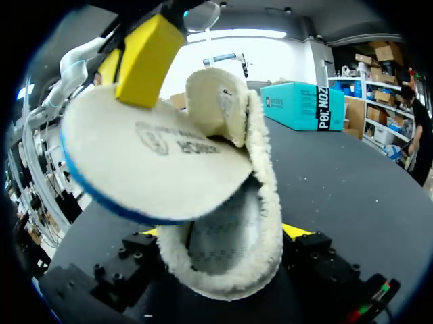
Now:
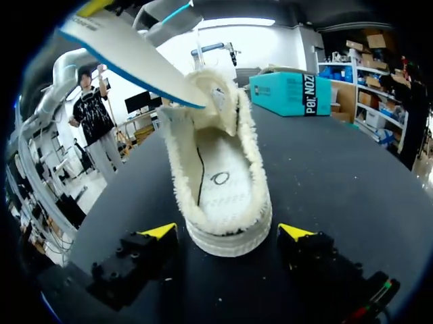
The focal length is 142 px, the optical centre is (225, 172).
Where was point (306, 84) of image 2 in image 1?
[320, 96]
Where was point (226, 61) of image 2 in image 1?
[238, 71]
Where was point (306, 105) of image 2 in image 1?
[319, 119]
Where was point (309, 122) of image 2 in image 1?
[323, 137]
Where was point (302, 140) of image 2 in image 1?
[316, 156]
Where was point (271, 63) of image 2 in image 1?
[282, 77]
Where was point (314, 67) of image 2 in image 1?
[324, 82]
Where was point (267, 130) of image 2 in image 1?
[280, 145]
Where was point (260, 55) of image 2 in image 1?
[271, 68]
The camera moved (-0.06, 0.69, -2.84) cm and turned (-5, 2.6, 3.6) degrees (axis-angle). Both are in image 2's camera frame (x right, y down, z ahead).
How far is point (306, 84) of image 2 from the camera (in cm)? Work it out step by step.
In image 1: (320, 96)
Lens distortion: too large to triangulate
Depth ≈ 32.9 cm
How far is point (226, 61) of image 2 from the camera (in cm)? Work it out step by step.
In image 1: (238, 71)
Lens distortion: too large to triangulate
Depth ≈ 245.9 cm
